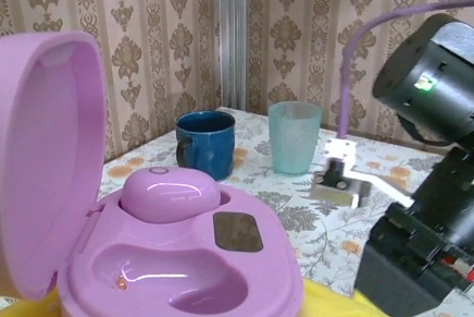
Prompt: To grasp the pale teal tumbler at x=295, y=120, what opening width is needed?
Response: 0.069 m

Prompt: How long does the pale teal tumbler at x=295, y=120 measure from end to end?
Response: 0.111 m

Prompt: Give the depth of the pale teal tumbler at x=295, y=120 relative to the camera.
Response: 0.594 m

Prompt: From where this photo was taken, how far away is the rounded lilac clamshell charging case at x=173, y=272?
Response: 0.072 m

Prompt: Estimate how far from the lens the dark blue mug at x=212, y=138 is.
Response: 0.600 m

